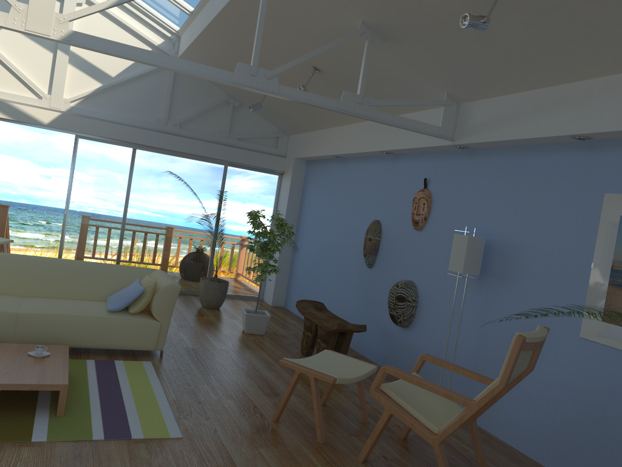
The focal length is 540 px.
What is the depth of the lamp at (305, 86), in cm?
543.9
